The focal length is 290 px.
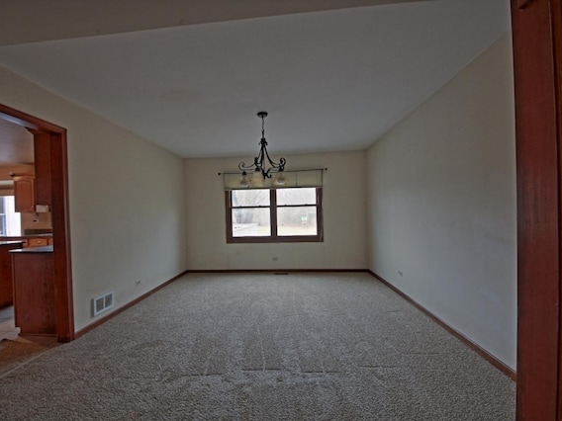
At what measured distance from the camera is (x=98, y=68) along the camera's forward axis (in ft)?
7.35

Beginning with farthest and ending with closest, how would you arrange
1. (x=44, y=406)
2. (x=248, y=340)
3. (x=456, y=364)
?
(x=248, y=340) > (x=456, y=364) > (x=44, y=406)

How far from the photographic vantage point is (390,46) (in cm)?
212

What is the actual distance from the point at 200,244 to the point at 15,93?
408 centimetres

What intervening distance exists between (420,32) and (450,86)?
1045 millimetres

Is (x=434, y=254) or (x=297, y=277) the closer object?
(x=434, y=254)

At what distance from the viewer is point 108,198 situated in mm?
3474

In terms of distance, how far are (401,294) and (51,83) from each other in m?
4.74

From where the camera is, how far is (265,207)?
6.06 m

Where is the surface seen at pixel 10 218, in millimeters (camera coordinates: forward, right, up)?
(7013, -6883, -216)

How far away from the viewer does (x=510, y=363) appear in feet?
7.25

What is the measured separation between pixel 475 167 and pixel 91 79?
3.36 meters

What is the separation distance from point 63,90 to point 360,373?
3.59 m

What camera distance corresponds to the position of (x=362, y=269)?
5.79 metres

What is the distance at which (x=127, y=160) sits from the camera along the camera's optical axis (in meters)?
3.92

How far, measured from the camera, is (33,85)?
247 cm

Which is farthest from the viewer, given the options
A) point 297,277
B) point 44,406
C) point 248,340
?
point 297,277

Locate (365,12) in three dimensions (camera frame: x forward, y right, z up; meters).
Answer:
(1.73, 0.49, 1.17)

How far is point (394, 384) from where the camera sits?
212cm

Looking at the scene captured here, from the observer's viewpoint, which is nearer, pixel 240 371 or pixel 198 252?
pixel 240 371

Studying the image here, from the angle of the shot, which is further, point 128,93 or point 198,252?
point 198,252

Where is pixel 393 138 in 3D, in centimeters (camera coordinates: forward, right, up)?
(429, 163, 104)

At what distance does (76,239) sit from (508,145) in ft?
12.9
